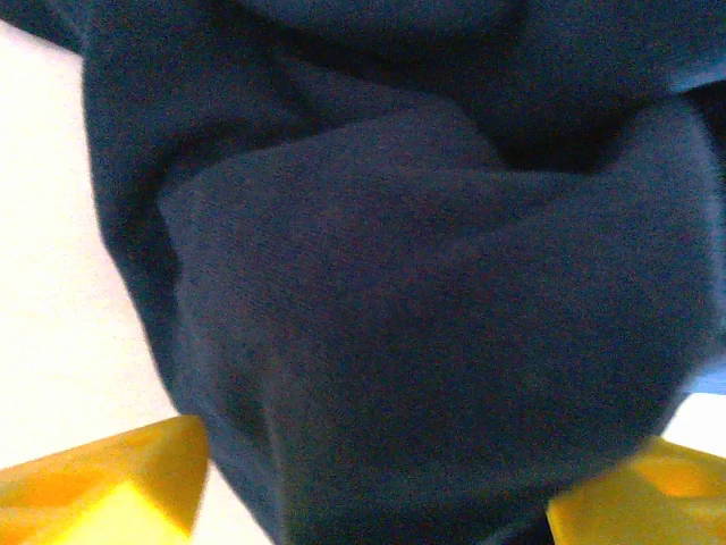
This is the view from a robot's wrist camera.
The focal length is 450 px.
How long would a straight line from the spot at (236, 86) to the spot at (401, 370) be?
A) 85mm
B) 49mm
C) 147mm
A

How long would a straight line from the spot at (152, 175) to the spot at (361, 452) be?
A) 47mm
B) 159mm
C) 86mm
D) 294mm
C

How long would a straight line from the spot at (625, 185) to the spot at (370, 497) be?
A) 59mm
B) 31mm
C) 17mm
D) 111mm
A

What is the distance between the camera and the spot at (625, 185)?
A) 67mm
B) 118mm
A

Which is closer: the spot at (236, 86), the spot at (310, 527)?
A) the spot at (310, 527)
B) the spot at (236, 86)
A

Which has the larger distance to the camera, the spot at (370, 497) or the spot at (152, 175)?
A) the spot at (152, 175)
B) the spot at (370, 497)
A

